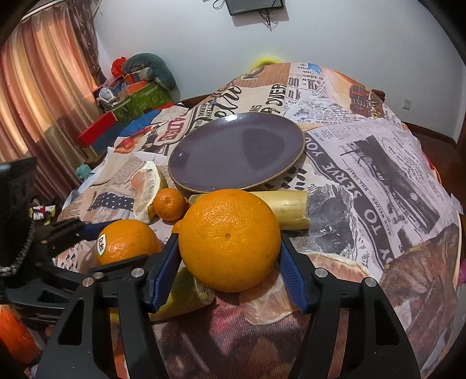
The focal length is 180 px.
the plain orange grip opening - 0.061 m
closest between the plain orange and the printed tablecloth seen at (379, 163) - the plain orange
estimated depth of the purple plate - 0.252 m
